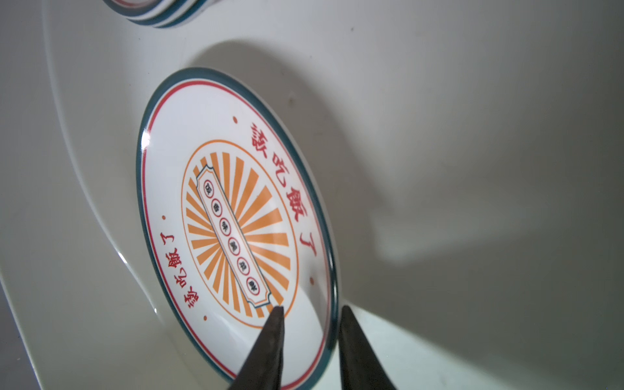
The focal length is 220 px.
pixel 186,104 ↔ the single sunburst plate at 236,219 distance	6.5 cm.
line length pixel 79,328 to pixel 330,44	24.0 cm.
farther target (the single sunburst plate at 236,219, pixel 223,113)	The single sunburst plate at 236,219.
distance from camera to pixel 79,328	15.9 cm.
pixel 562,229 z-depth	5.8 cm.
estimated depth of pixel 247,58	10.5 cm.
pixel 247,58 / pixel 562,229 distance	12.8 cm.
